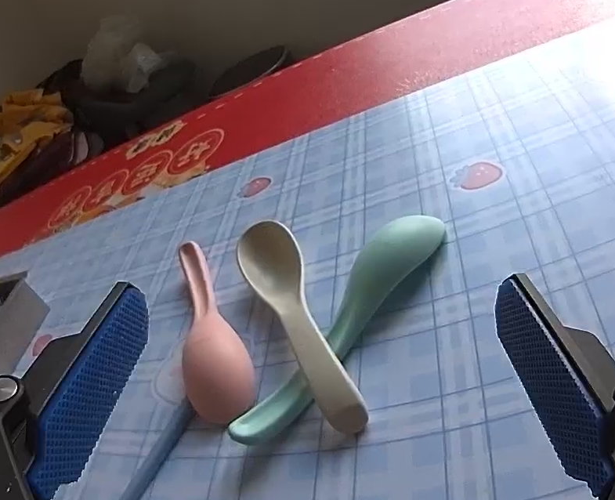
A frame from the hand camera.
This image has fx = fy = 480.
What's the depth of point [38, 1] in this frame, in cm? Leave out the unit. 119.2
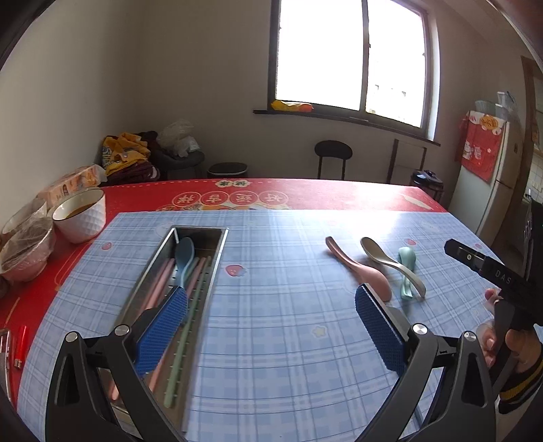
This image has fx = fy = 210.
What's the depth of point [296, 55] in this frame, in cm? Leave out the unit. 105.2
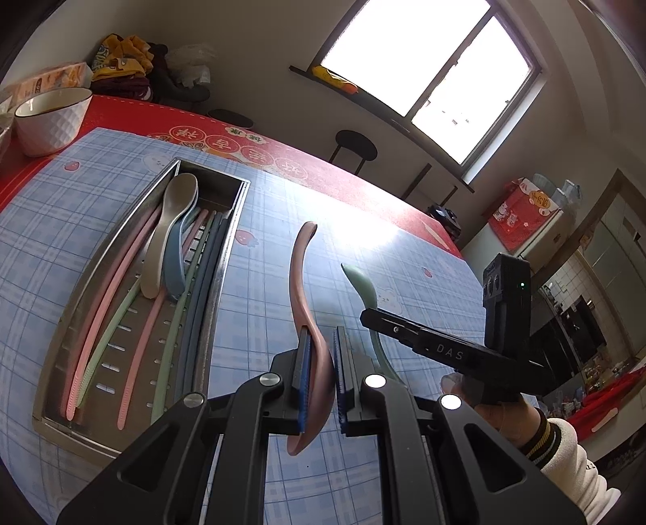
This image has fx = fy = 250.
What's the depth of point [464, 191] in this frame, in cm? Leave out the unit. 160.6
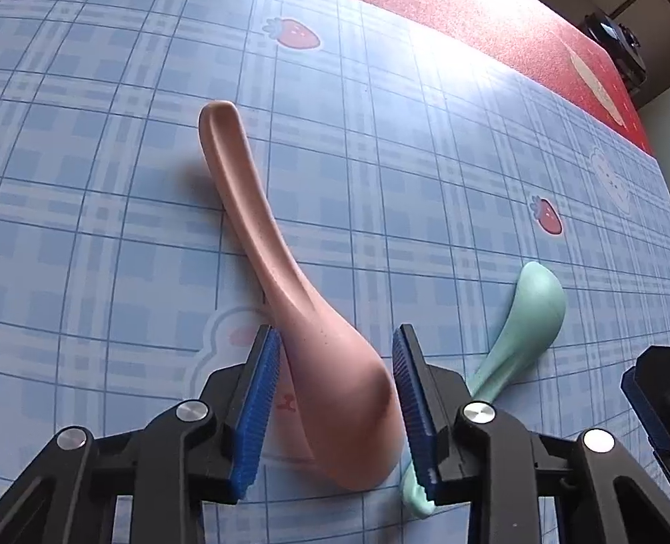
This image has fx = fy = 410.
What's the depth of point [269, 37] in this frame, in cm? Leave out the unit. 17.7
